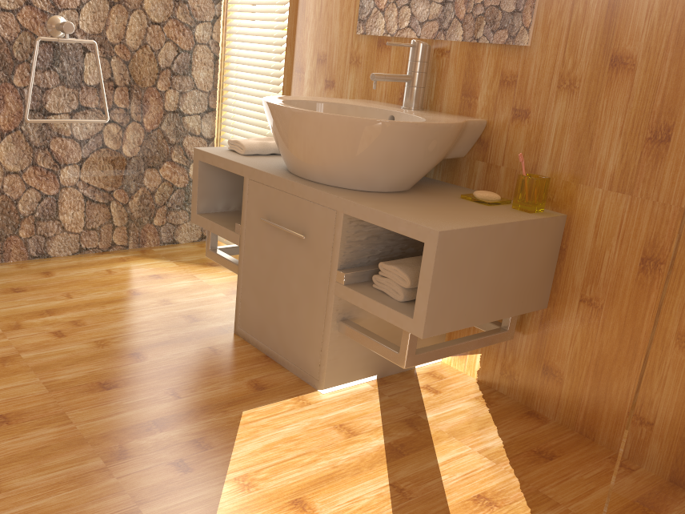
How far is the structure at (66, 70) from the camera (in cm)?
269.1
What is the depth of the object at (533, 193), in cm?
188.3
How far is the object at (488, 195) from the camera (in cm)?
196.9
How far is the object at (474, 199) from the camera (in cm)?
197.1
